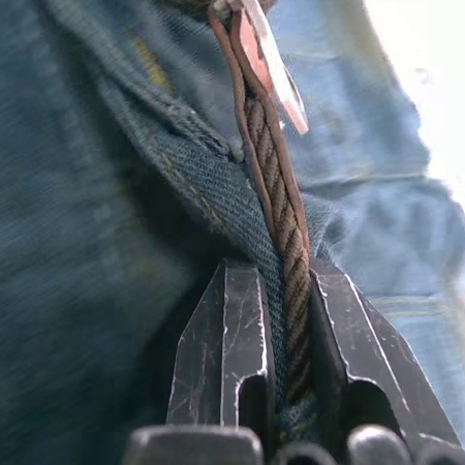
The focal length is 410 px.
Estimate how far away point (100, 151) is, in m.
0.092
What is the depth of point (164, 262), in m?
0.093
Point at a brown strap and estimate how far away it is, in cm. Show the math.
Location: (257, 113)
Edge pixels: (235, 14), (310, 379)
Size in pixels = √((310 − 235)² + (379 − 14)²) = 373 px
Actual size ≈ 7.8 cm
Depth = focal length × actual size ÷ size in pixels = 410 × 7.8 ÷ 373 = 8.6 cm
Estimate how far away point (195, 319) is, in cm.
6.9
